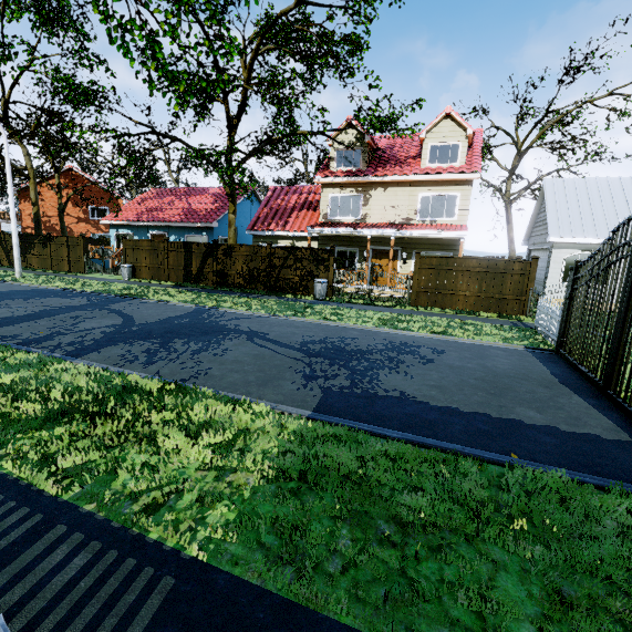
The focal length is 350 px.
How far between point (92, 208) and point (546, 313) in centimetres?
4482

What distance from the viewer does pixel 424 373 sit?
777cm

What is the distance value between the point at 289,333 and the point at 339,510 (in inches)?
291

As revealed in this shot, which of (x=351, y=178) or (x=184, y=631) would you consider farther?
(x=351, y=178)

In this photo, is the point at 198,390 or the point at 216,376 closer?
the point at 198,390

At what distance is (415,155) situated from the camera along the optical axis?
65.5ft

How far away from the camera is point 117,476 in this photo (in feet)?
11.9

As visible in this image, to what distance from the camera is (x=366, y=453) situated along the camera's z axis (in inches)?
176

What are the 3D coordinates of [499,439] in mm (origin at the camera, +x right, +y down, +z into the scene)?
(2610, 1769, 5178)

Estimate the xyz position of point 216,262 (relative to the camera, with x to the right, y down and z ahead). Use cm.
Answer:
(-551, -292, 1924)

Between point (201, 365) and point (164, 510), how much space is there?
14.4 feet

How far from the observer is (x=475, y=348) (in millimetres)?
10249

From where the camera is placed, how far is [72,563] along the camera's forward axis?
2589 mm

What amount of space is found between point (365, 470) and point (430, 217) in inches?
683

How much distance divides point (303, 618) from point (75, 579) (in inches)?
65.0

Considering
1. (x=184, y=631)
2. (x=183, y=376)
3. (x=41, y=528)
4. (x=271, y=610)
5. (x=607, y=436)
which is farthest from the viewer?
(x=183, y=376)

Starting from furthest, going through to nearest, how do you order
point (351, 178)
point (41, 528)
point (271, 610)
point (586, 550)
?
point (351, 178), point (586, 550), point (41, 528), point (271, 610)

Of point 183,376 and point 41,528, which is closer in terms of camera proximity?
point 41,528

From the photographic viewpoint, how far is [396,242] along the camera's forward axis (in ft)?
64.9

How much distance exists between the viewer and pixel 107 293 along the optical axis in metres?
16.1

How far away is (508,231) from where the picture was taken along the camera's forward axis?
32.4m

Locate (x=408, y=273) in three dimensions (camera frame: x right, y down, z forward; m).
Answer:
(4.64, -2.12, 18.06)

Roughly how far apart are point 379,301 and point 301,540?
566 inches
